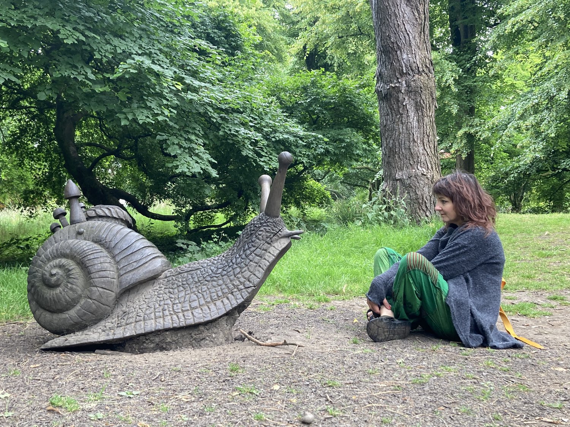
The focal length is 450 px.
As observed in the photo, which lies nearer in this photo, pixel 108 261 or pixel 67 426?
pixel 67 426

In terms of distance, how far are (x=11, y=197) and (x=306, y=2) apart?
481 inches

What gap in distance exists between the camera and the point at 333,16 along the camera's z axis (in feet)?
51.2

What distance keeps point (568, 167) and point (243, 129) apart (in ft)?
49.2

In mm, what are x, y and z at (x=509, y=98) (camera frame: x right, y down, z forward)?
(7874, -4033, 15758)

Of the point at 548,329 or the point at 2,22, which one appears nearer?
the point at 548,329

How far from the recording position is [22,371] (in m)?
2.96

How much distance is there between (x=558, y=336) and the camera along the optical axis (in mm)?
3889

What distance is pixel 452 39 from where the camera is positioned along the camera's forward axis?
16125 mm

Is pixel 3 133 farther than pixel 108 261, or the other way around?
pixel 3 133

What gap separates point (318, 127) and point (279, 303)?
697 centimetres

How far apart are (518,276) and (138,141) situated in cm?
744

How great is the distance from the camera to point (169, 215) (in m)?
11.7

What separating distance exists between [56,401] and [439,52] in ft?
50.4

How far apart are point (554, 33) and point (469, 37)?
438 centimetres

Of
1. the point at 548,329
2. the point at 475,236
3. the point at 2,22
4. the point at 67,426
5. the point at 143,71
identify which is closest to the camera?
the point at 67,426

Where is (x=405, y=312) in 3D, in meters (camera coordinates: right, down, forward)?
(0.97, 0.80, 3.63)

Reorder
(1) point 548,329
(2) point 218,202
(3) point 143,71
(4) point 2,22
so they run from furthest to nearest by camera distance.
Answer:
(2) point 218,202 > (3) point 143,71 > (4) point 2,22 > (1) point 548,329

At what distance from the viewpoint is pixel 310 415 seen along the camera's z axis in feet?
7.27

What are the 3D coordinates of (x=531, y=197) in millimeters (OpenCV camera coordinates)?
(12273, -796, 22438)

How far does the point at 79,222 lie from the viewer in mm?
3822

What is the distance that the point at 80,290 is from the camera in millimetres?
3469

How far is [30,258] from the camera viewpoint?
845 cm
